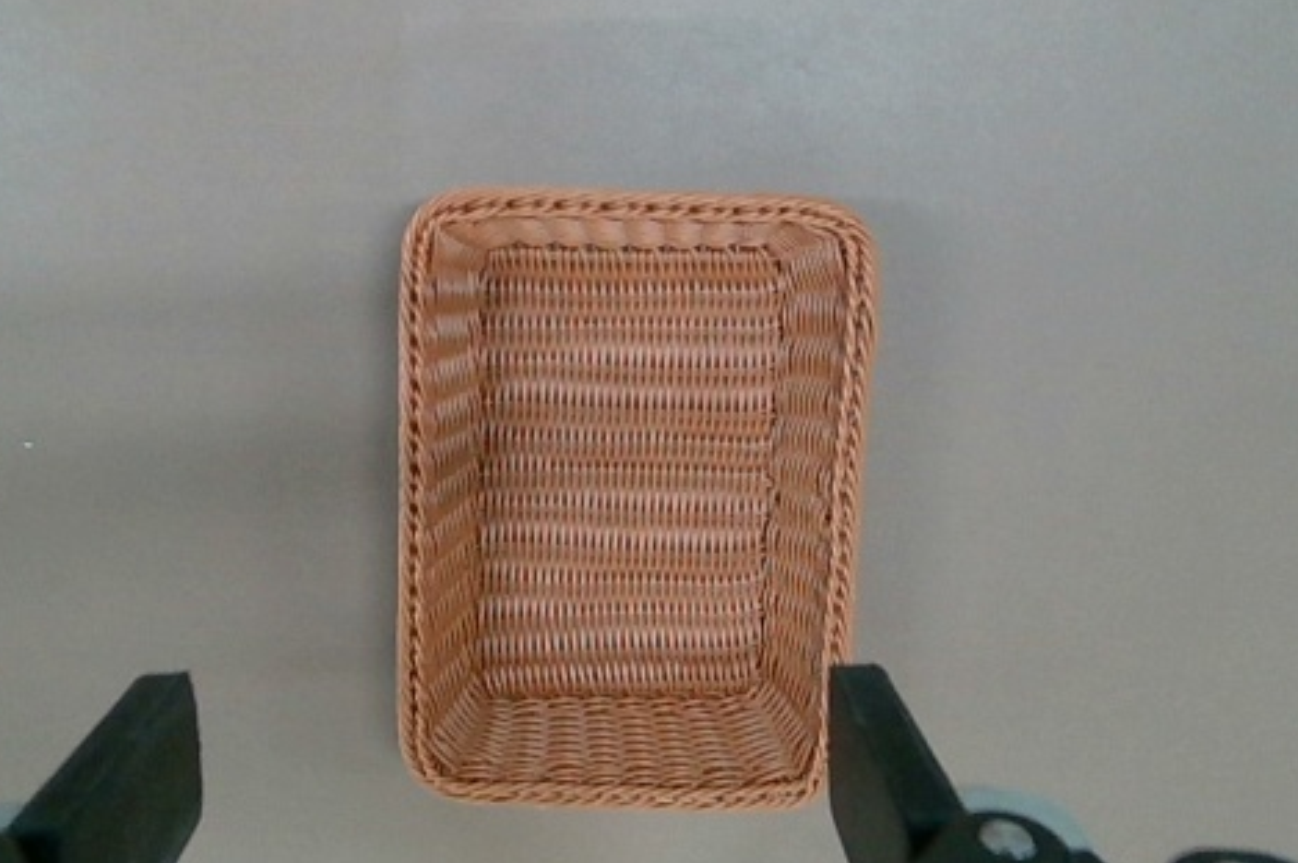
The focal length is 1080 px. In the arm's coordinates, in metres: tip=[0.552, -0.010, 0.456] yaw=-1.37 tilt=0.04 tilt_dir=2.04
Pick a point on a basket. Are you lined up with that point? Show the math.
Basket: pixel (637, 369)
Where the gripper would land: (591, 302)
Error right in the picture ≈ 0.026 m
Error up in the picture ≈ -0.038 m
Picture right, in the arm's axes = (cos(yaw), sin(yaw)) = (cos(-1.37), sin(-1.37)) = (0.199, -0.980)
Picture up, in the arm's axes = (-sin(yaw), cos(yaw)) = (0.980, 0.199)
Move = error right × picture right + error up × picture up = 0.026 × (0.199, -0.980) + (-0.038) × (0.980, 0.199) = (-0.032, -0.033) m
Target = tip + move = (0.552, -0.010) + (-0.032, -0.033) = (0.520, -0.043) m
Distance to move = √((-0.032)² + (-0.033)²) = 0.046 m
Lined up (within 0.02 m)? 0.046 ≥ 0.02, so no
